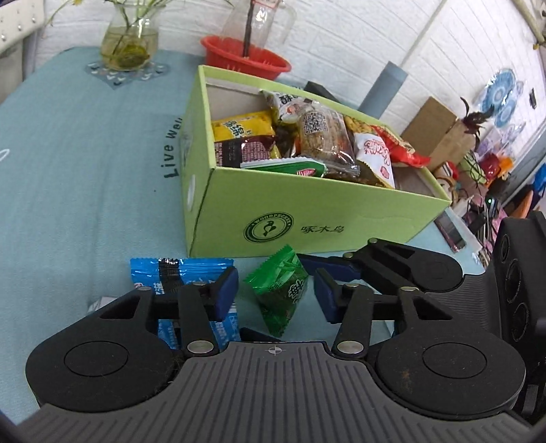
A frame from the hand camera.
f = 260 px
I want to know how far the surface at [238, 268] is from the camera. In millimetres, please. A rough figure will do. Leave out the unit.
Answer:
195
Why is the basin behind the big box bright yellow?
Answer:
It's red, not yellow.
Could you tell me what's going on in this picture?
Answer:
A dark gripper reaches toward a small green packet and a blue packet on a blue-grey cloth, in front of a green box full of packaged goods.
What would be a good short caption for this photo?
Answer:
Gripper beside a green box of snacks
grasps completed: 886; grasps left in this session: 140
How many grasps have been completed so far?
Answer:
886 grasps have been completed so far.
